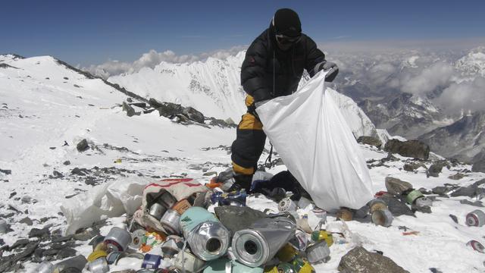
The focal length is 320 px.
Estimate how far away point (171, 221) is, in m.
3.60
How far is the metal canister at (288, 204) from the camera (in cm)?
432.0
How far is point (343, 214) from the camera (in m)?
4.07
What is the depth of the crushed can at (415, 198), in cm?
471.9
